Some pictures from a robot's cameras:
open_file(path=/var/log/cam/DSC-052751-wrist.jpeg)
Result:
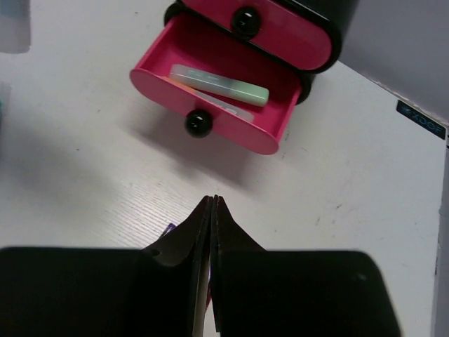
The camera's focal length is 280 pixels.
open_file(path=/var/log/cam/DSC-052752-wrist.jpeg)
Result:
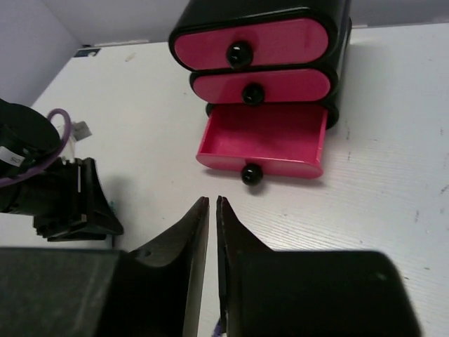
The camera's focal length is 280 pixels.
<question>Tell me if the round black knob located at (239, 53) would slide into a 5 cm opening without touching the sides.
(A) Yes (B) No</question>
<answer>(A)</answer>
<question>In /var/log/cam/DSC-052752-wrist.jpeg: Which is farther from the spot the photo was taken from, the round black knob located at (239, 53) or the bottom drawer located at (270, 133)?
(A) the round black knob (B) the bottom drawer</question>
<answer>(B)</answer>
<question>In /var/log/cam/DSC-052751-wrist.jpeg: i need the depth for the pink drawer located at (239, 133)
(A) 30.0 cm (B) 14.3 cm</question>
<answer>(A)</answer>
